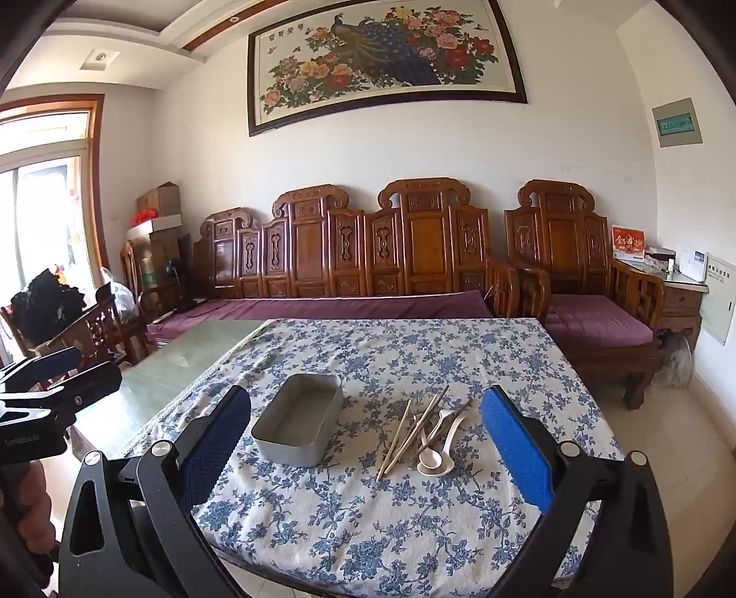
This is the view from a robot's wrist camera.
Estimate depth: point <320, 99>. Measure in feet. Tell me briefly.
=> About 4.6ft.
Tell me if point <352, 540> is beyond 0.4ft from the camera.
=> yes
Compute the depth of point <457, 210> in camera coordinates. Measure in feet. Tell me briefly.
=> Close to 4.7ft.
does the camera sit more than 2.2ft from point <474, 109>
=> yes
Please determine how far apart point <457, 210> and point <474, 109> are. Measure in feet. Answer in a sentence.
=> It's about 2.2ft.
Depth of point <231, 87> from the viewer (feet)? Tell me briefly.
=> Estimated at 4.9ft.
